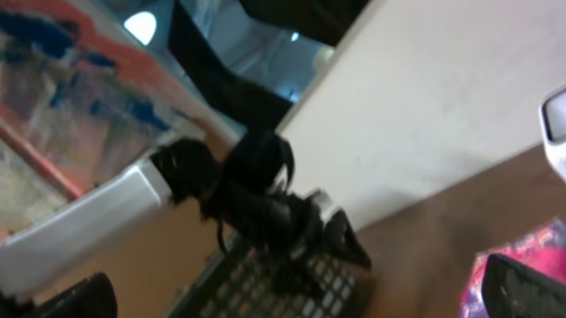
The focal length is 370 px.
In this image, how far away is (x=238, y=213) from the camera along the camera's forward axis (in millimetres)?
431

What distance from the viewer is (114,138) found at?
40.26 inches

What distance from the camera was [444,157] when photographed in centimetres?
72.5

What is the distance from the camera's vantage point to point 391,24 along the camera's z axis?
2.026ft

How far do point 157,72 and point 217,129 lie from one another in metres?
0.242

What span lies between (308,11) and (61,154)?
28.79 inches

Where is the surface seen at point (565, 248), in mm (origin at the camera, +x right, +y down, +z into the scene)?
(247, 78, 314)

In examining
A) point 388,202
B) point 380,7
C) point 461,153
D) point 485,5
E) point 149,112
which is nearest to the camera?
point 485,5

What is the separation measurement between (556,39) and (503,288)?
551mm

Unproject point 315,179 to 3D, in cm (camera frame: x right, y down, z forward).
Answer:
(9.2, 5.8, 103.7)

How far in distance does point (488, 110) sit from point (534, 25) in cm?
15.3

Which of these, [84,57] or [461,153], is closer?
[461,153]

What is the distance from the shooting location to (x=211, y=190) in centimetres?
42.2

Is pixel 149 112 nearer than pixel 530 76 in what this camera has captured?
No

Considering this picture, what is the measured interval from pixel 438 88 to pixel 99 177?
86.0 centimetres

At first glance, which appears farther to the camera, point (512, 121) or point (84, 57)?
point (84, 57)

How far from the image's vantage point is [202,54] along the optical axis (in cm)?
115.0

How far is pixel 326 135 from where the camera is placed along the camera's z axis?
2.919ft

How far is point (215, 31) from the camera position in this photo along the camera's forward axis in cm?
107.6

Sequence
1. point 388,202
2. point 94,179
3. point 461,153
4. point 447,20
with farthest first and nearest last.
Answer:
point 94,179, point 388,202, point 461,153, point 447,20

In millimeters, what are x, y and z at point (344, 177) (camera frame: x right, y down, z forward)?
(160, 47, 949)

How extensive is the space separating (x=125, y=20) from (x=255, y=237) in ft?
3.043

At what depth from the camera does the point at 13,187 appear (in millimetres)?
923
